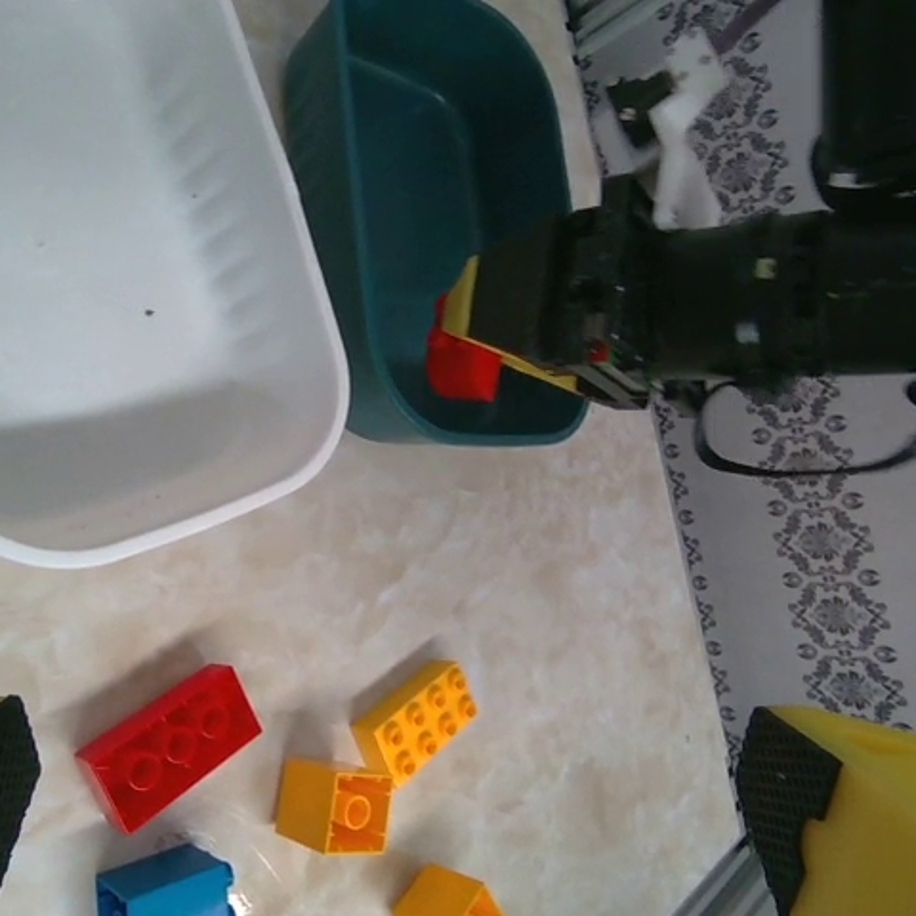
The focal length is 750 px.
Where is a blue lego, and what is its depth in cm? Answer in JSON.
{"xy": [178, 882], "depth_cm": 26.8}
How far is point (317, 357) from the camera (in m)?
0.31
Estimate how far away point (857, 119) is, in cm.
22.2
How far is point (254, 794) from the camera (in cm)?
32.5
